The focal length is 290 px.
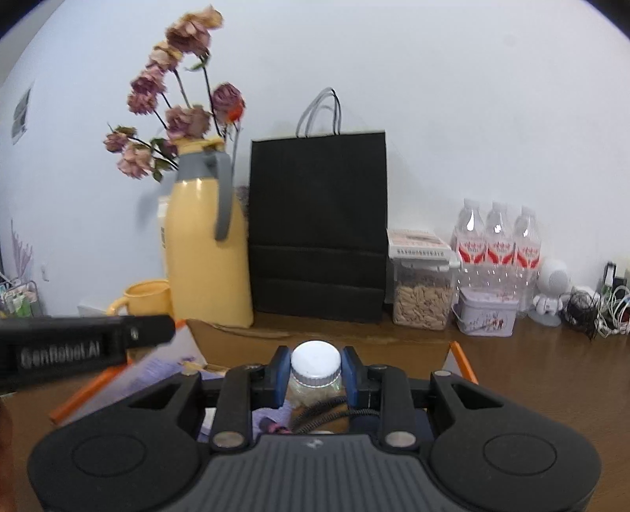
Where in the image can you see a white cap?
(316, 360)

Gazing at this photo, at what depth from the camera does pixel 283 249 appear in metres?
0.53

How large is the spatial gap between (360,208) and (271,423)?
36.4 cm

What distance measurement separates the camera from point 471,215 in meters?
0.49

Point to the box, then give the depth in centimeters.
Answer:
[459, 355], 26.1 centimeters

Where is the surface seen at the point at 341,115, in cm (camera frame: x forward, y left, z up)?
(52.8, -5.2, 34.6)

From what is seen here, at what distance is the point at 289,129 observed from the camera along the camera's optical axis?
1.844 ft

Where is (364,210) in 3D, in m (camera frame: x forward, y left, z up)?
(0.466, -0.079, 0.121)

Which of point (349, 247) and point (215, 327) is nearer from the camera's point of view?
point (215, 327)

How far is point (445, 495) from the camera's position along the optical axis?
1.48 inches

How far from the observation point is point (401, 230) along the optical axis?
0.55 meters

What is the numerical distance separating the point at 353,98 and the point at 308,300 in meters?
0.42

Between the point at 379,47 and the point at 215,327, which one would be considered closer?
the point at 215,327

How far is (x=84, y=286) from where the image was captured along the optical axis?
92.5 centimetres

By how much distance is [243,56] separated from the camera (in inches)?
20.77

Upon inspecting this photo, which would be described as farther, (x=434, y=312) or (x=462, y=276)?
(x=462, y=276)

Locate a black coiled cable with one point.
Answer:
(319,412)

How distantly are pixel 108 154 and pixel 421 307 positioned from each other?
101.2cm

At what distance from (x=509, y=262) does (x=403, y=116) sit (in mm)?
353

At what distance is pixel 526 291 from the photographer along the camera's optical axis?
0.48m
